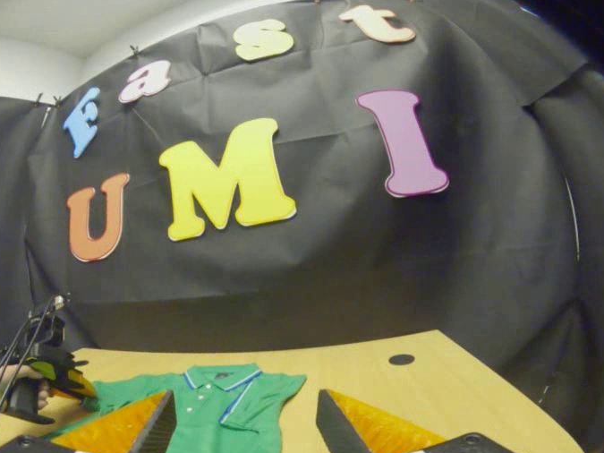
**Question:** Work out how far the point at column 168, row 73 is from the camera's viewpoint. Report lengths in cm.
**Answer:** Roughly 85.9 cm

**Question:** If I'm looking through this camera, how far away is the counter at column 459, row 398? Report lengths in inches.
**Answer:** Roughly 12.6 in

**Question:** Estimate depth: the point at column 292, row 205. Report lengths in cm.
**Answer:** Roughly 66.9 cm

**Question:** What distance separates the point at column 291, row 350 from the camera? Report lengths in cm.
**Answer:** Roughly 63.8 cm

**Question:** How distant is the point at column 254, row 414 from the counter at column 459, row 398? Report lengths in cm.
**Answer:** Roughly 32.9 cm

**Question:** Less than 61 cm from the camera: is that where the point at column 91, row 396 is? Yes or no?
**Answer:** Yes

